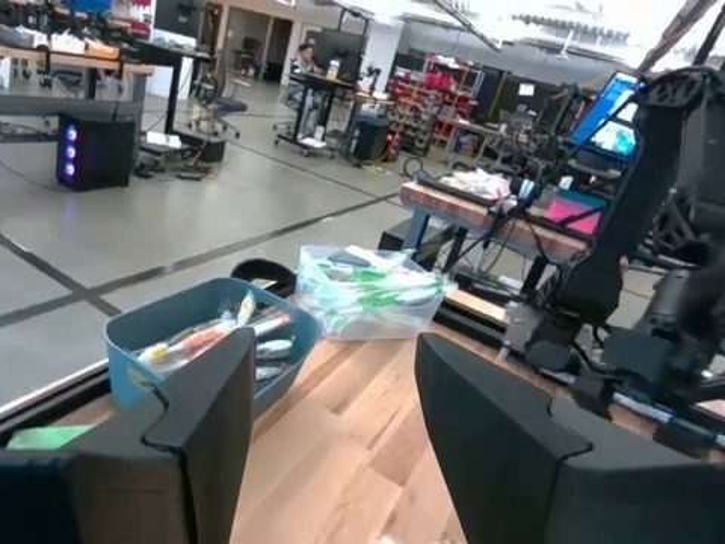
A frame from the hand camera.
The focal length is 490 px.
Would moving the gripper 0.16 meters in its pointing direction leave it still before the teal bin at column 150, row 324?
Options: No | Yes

Yes

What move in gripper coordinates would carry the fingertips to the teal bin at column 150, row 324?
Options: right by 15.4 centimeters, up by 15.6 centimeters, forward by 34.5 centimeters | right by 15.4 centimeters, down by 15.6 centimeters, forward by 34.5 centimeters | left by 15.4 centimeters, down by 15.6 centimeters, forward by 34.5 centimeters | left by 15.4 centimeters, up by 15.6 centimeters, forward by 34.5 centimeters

left by 15.4 centimeters, down by 15.6 centimeters, forward by 34.5 centimeters

